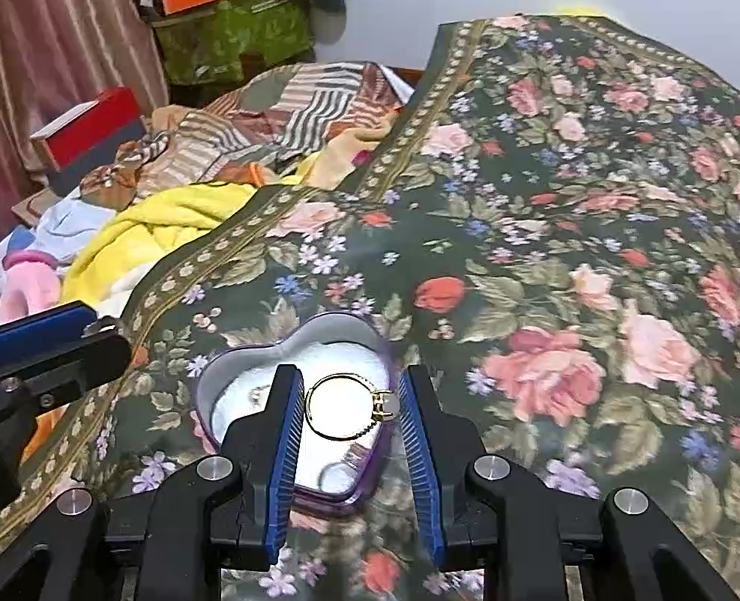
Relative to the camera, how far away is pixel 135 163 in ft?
2.38

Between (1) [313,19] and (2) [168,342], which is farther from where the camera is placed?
(1) [313,19]

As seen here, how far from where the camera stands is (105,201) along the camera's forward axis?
686 mm

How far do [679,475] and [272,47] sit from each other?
1.60m

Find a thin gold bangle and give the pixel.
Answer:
(341, 435)

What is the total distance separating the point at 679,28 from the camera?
2.997ft

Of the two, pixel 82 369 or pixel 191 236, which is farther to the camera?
pixel 191 236

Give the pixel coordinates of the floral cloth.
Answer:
(622, 259)

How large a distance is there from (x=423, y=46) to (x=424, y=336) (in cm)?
145.9

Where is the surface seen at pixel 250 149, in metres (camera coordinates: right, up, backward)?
(-0.221, 0.278, -0.805)

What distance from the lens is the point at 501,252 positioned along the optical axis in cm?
29.7

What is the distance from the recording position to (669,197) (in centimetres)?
39.7

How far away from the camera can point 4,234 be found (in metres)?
1.24

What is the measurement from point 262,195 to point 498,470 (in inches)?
14.23

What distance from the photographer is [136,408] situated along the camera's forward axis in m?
0.24

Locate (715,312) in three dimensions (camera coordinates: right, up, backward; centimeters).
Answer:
(24.5, -1.4, -26.1)

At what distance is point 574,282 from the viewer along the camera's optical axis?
255 mm

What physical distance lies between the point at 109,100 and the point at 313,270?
97.3 cm

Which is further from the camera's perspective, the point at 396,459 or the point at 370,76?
the point at 370,76
